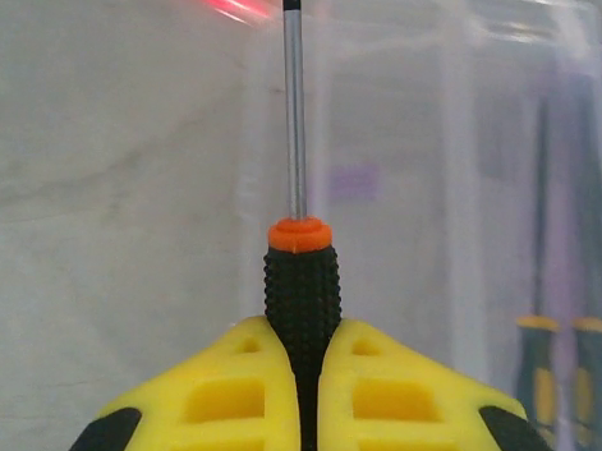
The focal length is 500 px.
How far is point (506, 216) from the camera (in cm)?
25.5
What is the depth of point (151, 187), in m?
0.290
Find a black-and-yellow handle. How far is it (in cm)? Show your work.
Position in the image: (534, 377)
Endpoints: (517, 380), (555, 381)
Apparent size = √((555 − 517)² + (381 − 380)²) = 38 px
True size ≈ 1.6 cm
Depth = focal length × true size / apparent size = 500 × 1.6 / 38 = 21.1 cm
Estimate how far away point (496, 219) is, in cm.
25.8
